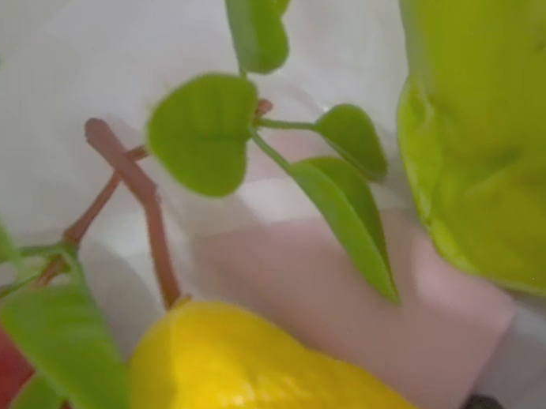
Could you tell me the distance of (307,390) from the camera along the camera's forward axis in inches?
3.04

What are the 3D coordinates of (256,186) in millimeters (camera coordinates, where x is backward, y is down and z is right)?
(-131, -5, -4)

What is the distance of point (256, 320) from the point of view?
87 mm

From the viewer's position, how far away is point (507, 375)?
0.387 feet

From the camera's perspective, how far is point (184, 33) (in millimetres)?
140

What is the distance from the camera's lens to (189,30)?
0.459 ft

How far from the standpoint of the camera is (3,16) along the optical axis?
0.16 meters

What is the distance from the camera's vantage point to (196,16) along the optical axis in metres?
0.14

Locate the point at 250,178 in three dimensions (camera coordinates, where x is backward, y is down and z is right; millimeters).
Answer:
(-132, -7, -5)

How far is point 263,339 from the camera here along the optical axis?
0.08m

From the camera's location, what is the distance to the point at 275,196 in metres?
0.13
